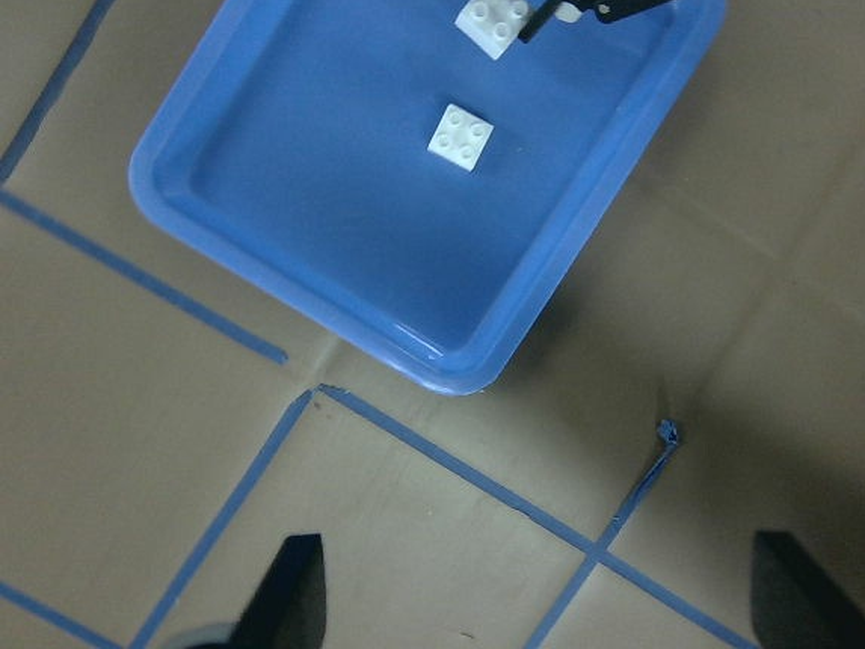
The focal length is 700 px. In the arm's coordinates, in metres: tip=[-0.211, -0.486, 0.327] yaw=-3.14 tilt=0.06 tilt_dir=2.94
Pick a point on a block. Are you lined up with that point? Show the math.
Block: at (461, 136)
Spot straight below the gripper: (479, 315)
Gap right in the picture ≈ -0.011 m
Gap up in the picture ≈ 0.123 m
Picture right, in the arm's axes = (cos(yaw), sin(yaw)) = (cos(-3.14), sin(-3.14)) = (-1.000, -0.002)
Picture up, in the arm's axes = (-sin(yaw), cos(yaw)) = (0.002, -1.000)
Move = gap right × picture right + gap up × picture up = -0.011 × (-1.000, -0.002) + 0.123 × (0.002, -1.000) = (0.011, -0.123) m
Target = tip + move = (-0.211, -0.486) + (0.011, -0.123) = (-0.200, -0.609) m
Length of the move = √(0.011² + (-0.123)²) = 0.123 m
Lined up (within 0.02 m)? 0.123 ≥ 0.02, so no
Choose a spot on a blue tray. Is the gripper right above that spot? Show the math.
Blue tray: at (283, 159)
Spot straight below the gripper: (479, 315)
Gap right in the picture ≈ -0.131 m
Gap up in the picture ≈ 0.109 m
Picture right, in the arm's axes = (cos(yaw), sin(yaw)) = (cos(-3.14), sin(-3.14)) = (-1.000, -0.002)
Picture up, in the arm's axes = (-sin(yaw), cos(yaw)) = (0.002, -1.000)
Move = gap right × picture right + gap up × picture up = -0.131 × (-1.000, -0.002) + 0.109 × (0.002, -1.000) = (0.131, -0.109) m
Target = tip + move = (-0.211, -0.486) + (0.131, -0.109) = (-0.080, -0.595) m
Length of the move = √(0.131² + (-0.109)²) = 0.170 m
Lined up (within 0.02 m)? 0.170 ≥ 0.02, so no
